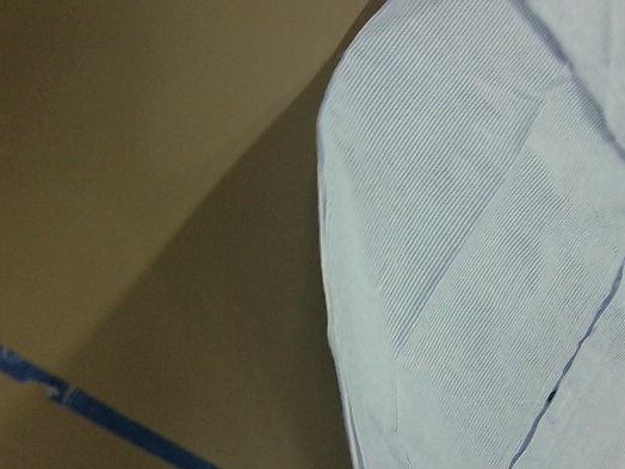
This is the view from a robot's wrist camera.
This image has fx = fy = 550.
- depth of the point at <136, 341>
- The camera is 26.3 centimeters from the point at <136, 341>.
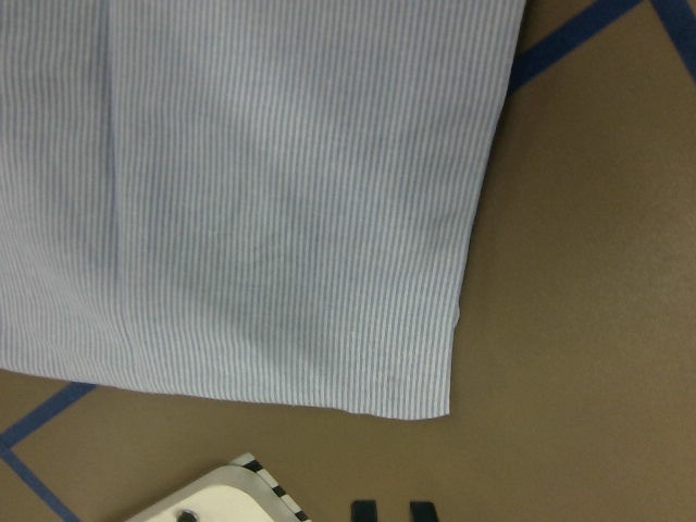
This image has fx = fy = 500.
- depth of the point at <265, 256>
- The camera is 21.8 centimeters from the point at <265, 256>.
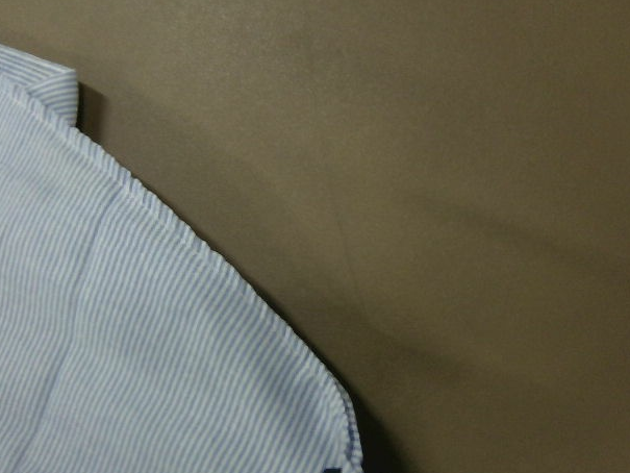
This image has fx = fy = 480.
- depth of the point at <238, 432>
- The camera is 15.5 centimeters from the point at <238, 432>.
